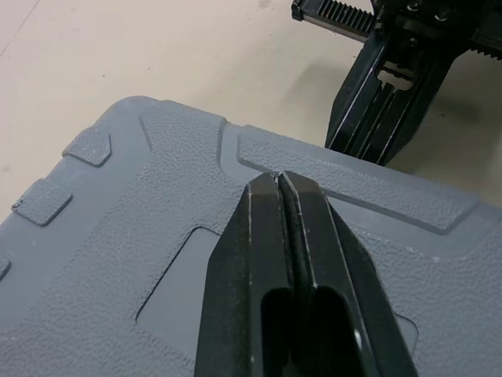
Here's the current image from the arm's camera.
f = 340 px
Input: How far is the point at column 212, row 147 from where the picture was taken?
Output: It's 11.5cm away.
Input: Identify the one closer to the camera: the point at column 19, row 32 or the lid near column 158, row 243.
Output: Pretty sure it's the lid near column 158, row 243.
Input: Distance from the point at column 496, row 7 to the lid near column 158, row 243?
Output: I get 15.0cm.
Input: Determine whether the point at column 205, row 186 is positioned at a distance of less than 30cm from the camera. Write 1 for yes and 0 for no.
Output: 1
